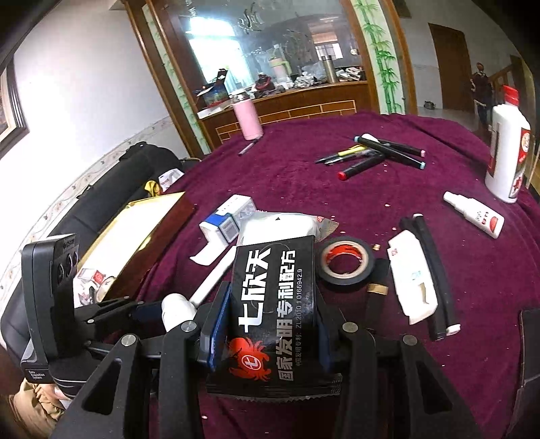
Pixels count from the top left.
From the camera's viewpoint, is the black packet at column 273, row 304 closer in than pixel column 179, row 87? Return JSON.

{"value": true}

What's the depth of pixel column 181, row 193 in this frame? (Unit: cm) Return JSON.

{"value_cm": 36.1}

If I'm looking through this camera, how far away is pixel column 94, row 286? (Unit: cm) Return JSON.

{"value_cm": 28.9}

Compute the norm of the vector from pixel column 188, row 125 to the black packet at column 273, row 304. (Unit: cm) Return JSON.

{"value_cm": 188.7}

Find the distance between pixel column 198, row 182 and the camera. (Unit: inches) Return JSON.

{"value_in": 19.8}

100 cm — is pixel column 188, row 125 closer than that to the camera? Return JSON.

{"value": false}

